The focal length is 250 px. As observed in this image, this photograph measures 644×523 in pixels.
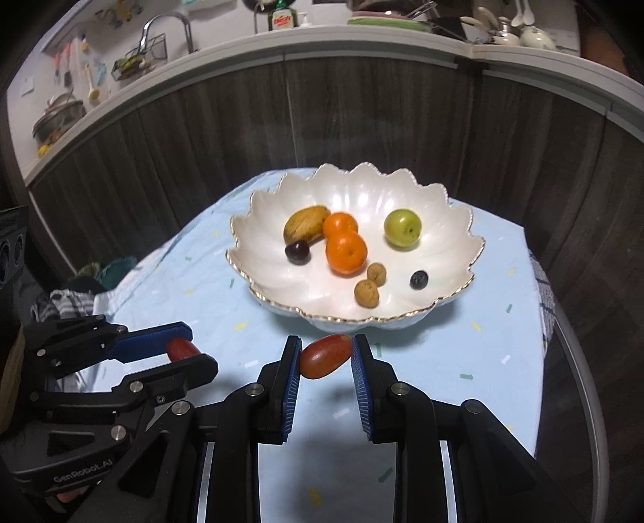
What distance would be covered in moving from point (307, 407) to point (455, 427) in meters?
0.15

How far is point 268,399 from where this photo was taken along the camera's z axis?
0.08m

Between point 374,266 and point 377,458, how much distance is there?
0.19 metres

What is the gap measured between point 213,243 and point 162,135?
0.41m

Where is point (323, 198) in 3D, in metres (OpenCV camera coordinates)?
(-0.003, -0.120, 0.367)

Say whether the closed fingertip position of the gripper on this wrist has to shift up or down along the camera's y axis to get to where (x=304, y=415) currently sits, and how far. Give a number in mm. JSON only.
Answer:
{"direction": "down", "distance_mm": 80}

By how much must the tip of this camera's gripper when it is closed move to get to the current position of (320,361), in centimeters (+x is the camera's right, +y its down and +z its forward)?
(-0.3, 0.2, -1.9)

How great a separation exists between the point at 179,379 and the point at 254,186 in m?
0.45

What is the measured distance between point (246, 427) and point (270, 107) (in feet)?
1.92

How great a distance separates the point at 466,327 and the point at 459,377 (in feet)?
0.20

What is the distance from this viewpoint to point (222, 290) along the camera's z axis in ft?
0.95

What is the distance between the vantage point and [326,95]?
438mm

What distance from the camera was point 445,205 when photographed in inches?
11.41

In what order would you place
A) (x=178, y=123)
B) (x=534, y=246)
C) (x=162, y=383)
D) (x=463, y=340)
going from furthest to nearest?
(x=178, y=123)
(x=534, y=246)
(x=463, y=340)
(x=162, y=383)

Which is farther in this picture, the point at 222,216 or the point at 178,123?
the point at 178,123

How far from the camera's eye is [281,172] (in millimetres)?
508

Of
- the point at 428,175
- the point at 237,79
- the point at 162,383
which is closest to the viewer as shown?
the point at 162,383

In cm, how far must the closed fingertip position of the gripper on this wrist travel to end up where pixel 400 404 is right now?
6.3

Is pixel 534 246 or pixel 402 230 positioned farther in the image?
pixel 534 246

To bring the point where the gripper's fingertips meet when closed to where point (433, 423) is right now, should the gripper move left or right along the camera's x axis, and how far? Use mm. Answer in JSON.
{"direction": "right", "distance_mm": 31}

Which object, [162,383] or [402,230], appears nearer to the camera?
[162,383]

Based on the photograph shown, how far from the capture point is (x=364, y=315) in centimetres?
24.1

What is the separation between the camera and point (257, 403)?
0.07m

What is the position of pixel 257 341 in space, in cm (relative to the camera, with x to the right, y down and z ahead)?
(-6.9, 6.6, 23.9)

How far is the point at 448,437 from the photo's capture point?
62 millimetres

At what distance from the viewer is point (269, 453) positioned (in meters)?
0.16

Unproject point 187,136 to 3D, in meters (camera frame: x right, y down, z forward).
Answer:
(-0.345, -0.351, 0.475)
